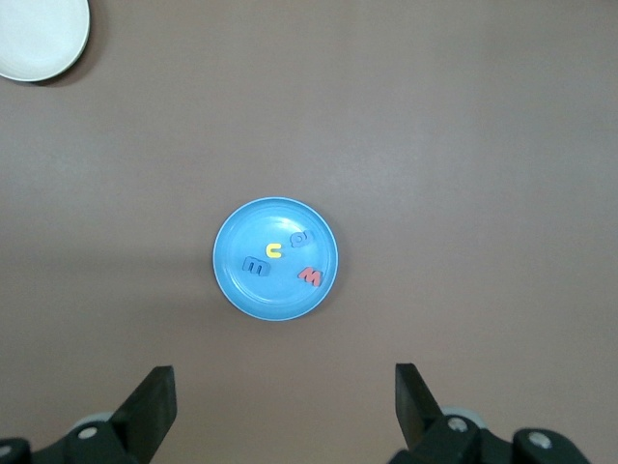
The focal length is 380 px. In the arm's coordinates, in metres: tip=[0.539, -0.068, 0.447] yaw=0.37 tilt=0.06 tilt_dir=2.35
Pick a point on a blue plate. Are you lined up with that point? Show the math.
Blue plate: at (275, 256)
Where the gripper would land: (308, 253)
Offset right in the picture ≈ -0.054 m
Offset up in the picture ≈ -0.004 m
Picture right, in the arm's axes = (cos(yaw), sin(yaw)) = (cos(0.37), sin(0.37)) = (0.932, 0.362)
Picture up, in the arm's axes = (-sin(yaw), cos(yaw)) = (-0.362, 0.932)
Move = offset right * picture right + offset up * picture up = -0.054 * (0.932, 0.362) + (-0.004) * (-0.362, 0.932) = (-0.049, -0.023) m
Goal = tip + move = (0.539, -0.068) + (-0.049, -0.023) = (0.490, -0.091) m
Length of the move = sqrt((-0.049)^2 + (-0.023)^2) = 0.054 m
Lined up (within 0.02 m)? 0.054 >= 0.02, so no
